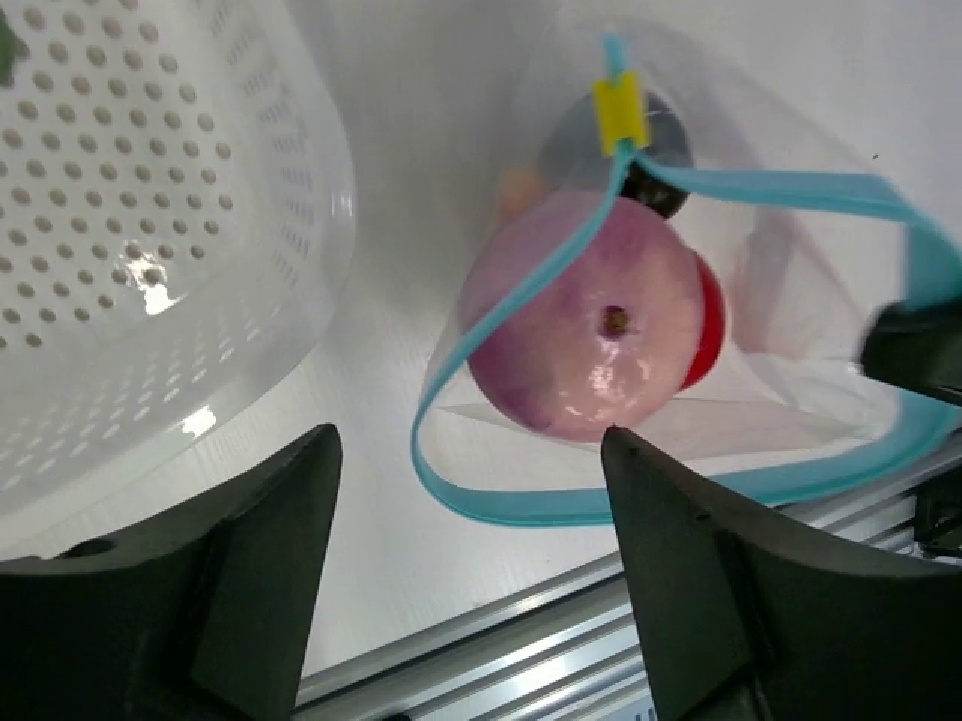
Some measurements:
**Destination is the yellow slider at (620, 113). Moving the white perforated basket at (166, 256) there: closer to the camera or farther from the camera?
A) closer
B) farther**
A) closer

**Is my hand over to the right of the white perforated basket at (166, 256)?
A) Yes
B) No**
A) Yes

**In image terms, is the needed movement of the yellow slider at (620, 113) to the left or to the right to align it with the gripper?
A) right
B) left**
B) left

